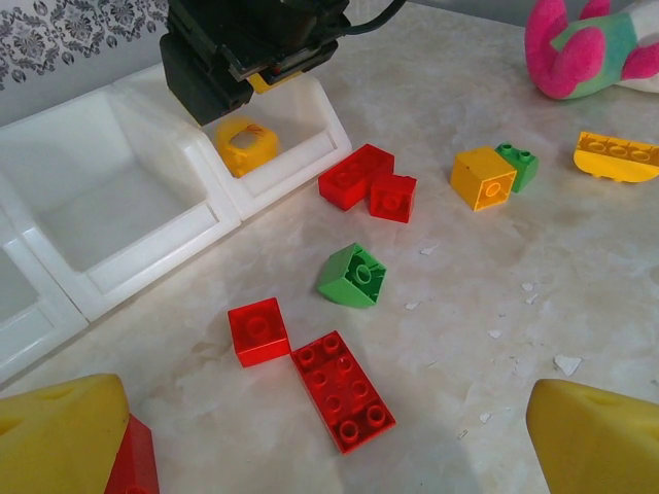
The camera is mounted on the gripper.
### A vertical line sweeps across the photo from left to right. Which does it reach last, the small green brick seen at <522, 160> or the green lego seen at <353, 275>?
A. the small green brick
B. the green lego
A. the small green brick

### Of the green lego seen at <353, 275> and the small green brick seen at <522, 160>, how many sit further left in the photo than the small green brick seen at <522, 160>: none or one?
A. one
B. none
A. one

